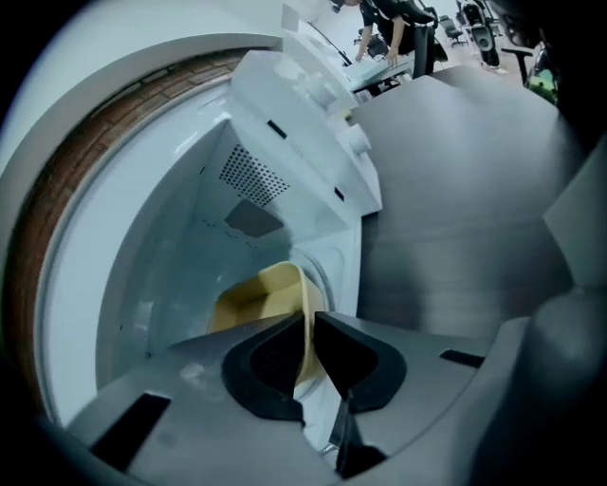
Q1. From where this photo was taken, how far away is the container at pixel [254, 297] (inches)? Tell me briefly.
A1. The container at pixel [254, 297] has a depth from the camera of 6.8 in.

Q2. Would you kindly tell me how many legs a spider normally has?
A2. Eight legs

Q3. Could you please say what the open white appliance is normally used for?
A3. It is a microwave, normally used for heating food.

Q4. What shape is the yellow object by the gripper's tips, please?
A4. Boxy with rounded corners

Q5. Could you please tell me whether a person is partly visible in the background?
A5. Yes, part of a person is visible near the top of the photo.

